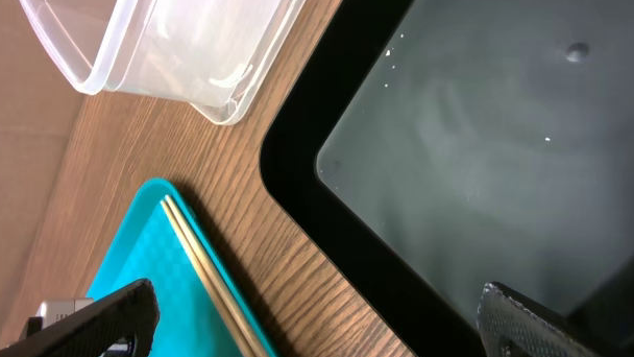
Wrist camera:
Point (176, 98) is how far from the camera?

About 0.228 metres.

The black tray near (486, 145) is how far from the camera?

About 0.163 metres.

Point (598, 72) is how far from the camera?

About 0.139 metres.

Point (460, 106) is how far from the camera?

About 0.170 metres.

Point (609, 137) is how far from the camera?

About 0.136 metres.

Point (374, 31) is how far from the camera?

About 0.184 metres.

